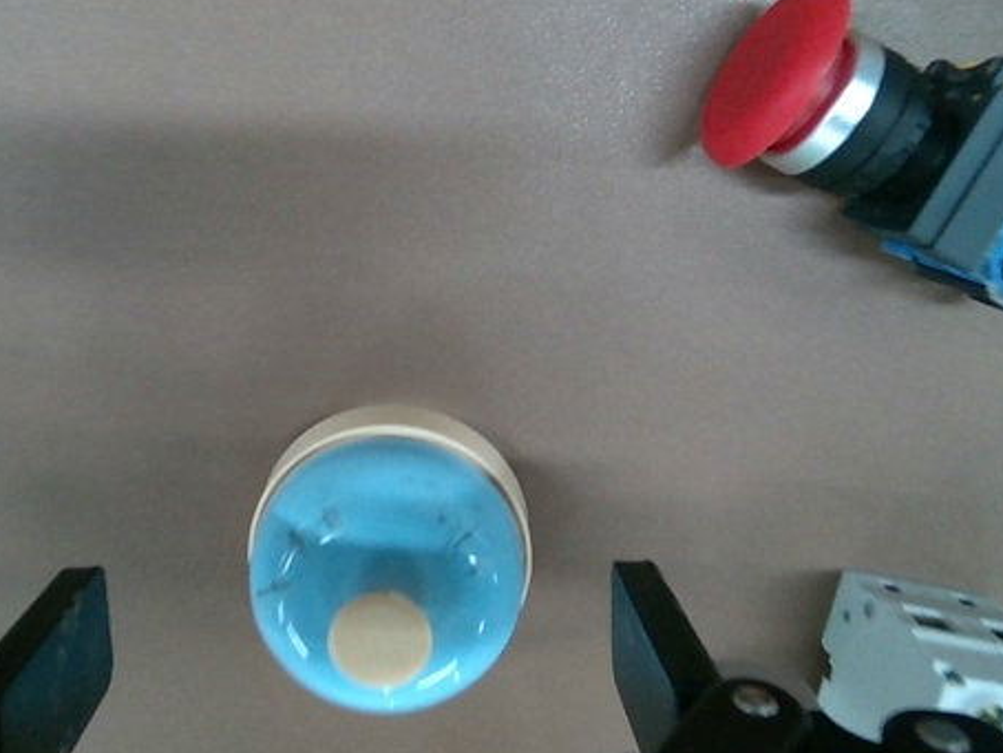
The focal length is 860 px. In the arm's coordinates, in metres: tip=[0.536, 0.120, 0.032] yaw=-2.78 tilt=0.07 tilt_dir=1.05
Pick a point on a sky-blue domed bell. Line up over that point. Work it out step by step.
Sky-blue domed bell: pixel (392, 586)
Where the gripper would land: (360, 575)
Gap right in the picture: about 0.006 m
Gap up in the picture: about -0.002 m
Picture right, in the arm's axes = (cos(yaw), sin(yaw)) = (cos(-2.78), sin(-2.78)) = (-0.935, -0.354)
Picture up, in the arm's axes = (-sin(yaw), cos(yaw)) = (0.354, -0.935)
Move = gap right * picture right + gap up * picture up = 0.006 * (-0.935, -0.354) + (-0.002) * (0.354, -0.935) = (-0.006, 0.000) m
New position = tip + move = (0.536, 0.120) + (-0.006, 0.000) = (0.530, 0.120) m
Length of the move = sqrt((-0.006)^2 + 0.000^2) = 0.006 m
Lined up before moving (within 0.02 m)? 0.006 < 0.02, so yes
